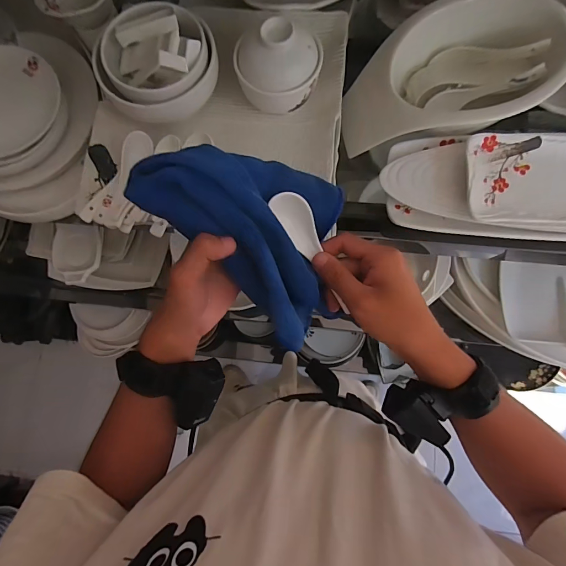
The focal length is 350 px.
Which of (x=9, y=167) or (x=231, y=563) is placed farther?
(x=9, y=167)

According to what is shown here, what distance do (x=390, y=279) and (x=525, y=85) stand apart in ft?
1.17

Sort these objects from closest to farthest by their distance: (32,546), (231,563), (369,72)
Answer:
(231,563) < (32,546) < (369,72)

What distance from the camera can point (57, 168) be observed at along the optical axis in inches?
19.79

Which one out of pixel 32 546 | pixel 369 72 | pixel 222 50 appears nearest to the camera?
pixel 32 546

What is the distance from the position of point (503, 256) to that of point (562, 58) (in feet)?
1.19

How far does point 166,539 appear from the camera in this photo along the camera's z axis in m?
0.22

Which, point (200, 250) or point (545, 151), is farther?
point (545, 151)

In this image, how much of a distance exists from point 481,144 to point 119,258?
2.349 ft

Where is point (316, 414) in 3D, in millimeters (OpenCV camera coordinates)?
(35, 143, 375)

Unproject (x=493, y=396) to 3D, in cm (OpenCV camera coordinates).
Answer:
(17.6, 9.6, 29.7)

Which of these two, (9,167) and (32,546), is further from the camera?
(9,167)

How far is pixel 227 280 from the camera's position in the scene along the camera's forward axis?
0.34 m

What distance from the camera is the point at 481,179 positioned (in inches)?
17.88

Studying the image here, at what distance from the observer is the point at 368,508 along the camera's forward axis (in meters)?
0.24

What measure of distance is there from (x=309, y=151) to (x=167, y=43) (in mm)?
207

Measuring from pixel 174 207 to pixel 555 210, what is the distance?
45.6 centimetres

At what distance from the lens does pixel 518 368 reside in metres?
1.08

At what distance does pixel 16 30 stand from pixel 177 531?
0.72 metres

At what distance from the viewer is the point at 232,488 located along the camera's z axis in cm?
25.8

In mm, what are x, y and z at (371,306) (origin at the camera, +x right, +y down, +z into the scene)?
(72, 21, 292)

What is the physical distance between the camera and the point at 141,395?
323 mm

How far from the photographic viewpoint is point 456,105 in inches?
19.23
